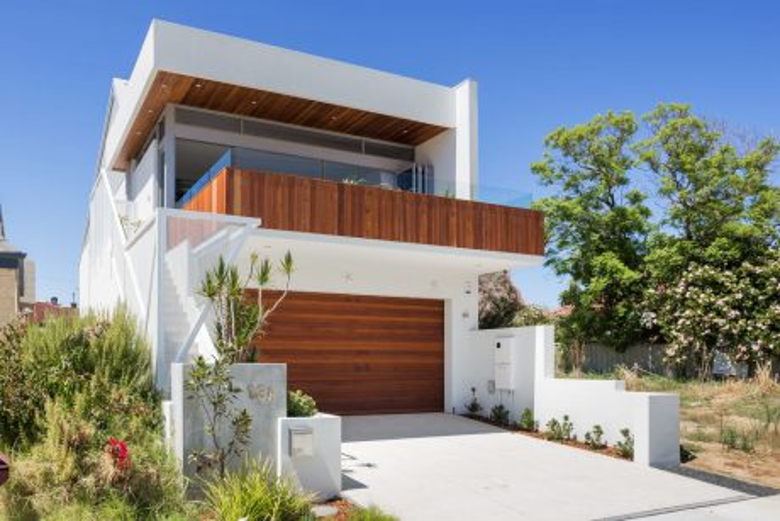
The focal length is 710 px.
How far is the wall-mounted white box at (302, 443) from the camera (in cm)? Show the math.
Edges: (301, 426), (301, 457)
Actual size ≈ 34.4 cm
Size in the image = 457 - 426 = 31 px
Depth = focal length × actual size / size in the image = 710 × 34.4 / 31 = 787.9 cm
